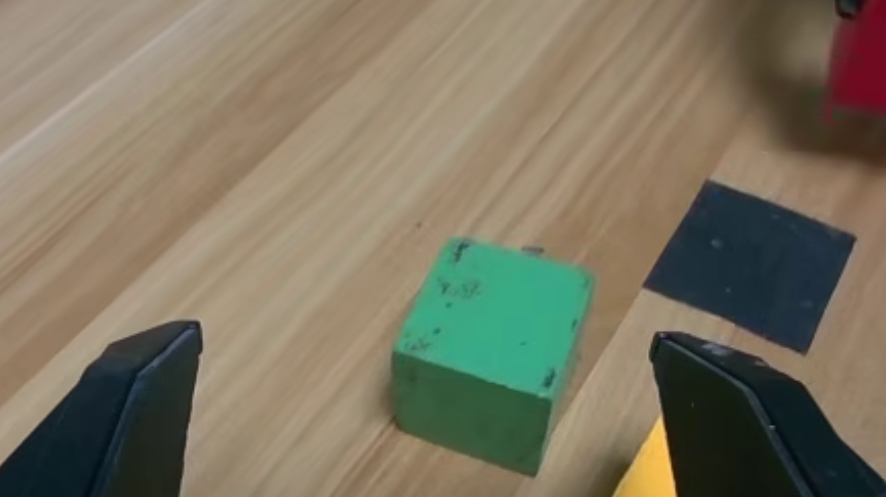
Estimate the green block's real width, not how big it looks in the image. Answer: 4.1 centimeters
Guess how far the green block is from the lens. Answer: 19.1 centimeters
